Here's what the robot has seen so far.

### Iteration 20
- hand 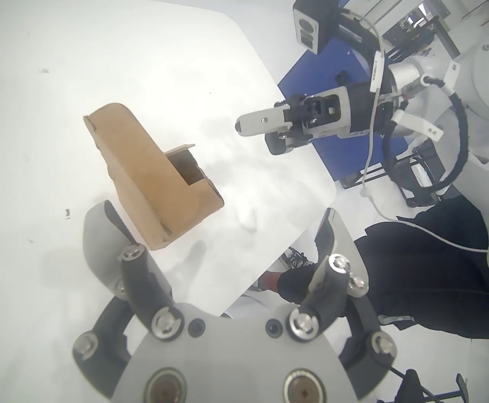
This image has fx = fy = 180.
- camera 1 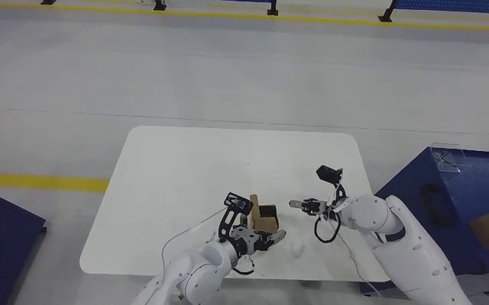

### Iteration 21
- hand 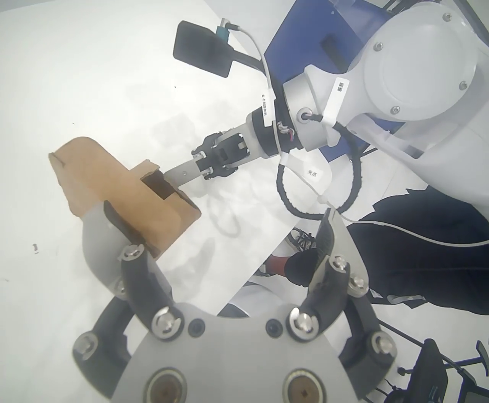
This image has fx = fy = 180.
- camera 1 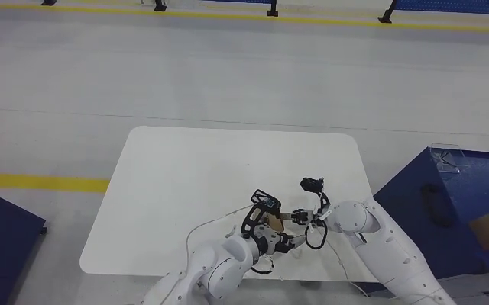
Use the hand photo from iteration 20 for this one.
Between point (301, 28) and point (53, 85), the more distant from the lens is point (53, 85).
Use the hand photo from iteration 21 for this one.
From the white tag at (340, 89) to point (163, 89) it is 29.6 centimeters.
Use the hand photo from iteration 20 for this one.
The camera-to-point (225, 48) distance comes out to 43.0 centimeters.
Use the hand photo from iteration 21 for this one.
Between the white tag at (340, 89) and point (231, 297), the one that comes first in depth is the white tag at (340, 89).
